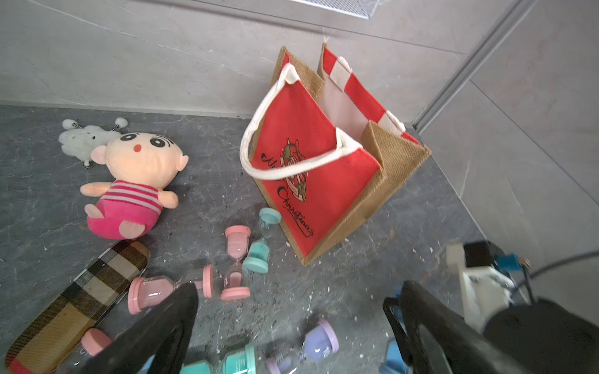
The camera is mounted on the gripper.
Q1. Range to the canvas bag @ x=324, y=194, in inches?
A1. 12.1 in

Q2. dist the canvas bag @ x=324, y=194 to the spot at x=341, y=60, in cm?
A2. 20.4 cm

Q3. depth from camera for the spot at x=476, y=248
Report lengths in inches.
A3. 9.1 in

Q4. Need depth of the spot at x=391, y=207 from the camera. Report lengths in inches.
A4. 20.6 in

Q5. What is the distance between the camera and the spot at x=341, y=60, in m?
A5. 0.337 m

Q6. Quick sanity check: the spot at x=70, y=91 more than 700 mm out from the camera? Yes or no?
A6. no

